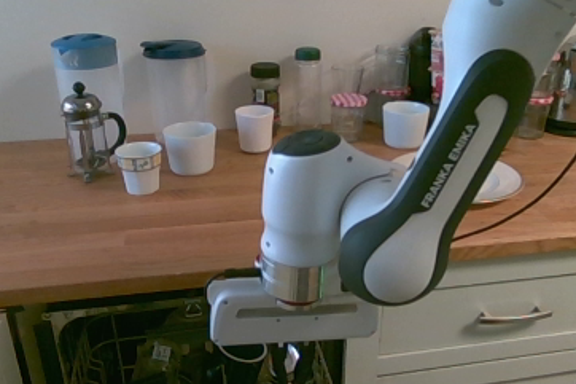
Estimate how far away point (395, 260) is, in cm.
57.0
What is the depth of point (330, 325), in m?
0.753
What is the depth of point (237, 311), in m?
0.729
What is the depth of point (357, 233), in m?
0.582
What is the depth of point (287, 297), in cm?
69.9
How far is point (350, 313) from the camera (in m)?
0.748
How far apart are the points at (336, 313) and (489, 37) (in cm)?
35.8
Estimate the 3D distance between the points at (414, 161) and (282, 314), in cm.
26.6
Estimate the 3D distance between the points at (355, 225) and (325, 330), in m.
0.204
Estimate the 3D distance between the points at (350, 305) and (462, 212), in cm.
22.7
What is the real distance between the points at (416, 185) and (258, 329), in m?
0.286
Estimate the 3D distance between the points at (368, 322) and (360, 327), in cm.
1.1
